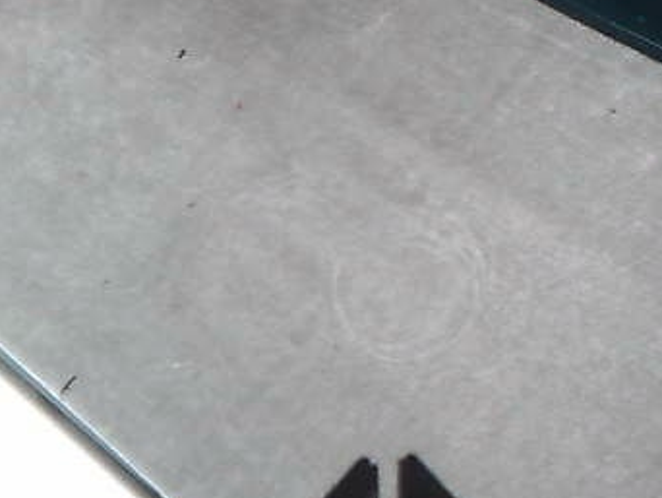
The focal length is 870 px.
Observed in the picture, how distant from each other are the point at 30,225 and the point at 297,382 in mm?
153

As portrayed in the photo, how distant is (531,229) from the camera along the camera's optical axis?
332 millimetres

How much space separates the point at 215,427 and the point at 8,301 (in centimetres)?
11.9

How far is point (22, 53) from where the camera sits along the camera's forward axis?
44.2cm

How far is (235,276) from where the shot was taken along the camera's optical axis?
36.4 centimetres

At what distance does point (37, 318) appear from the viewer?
38.8cm

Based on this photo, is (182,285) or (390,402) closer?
(390,402)

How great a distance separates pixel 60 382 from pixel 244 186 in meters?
0.113

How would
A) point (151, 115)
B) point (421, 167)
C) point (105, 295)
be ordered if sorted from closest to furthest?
point (421, 167) < point (105, 295) < point (151, 115)

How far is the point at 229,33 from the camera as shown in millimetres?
408

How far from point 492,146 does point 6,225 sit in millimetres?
223

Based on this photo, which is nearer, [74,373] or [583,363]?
[583,363]

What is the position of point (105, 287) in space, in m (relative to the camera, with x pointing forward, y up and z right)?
(0.382, -0.017, -0.097)

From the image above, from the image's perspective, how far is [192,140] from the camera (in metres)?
0.394

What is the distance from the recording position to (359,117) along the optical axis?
37.2 cm

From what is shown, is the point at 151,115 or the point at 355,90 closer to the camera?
the point at 355,90

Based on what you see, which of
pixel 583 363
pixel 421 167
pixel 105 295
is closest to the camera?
pixel 583 363

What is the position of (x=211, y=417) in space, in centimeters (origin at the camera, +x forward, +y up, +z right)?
(34.7, -6.7, -4.7)

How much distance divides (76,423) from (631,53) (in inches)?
10.71

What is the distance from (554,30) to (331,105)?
0.098 m

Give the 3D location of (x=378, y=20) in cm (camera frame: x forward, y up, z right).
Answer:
(38.6, 10.0, 2.1)

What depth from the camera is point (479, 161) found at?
348mm

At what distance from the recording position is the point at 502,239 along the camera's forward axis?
33.4 cm
